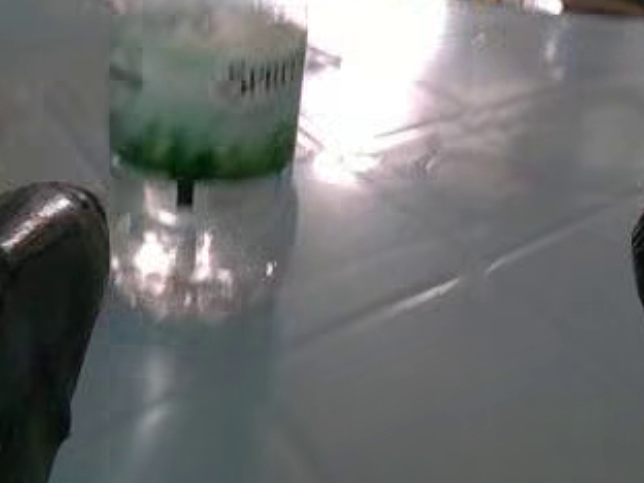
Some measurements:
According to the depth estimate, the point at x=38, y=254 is 8.0 cm from the camera.
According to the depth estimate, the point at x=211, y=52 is 22.1 cm from the camera.
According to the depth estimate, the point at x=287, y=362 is 24.7 cm from the camera.
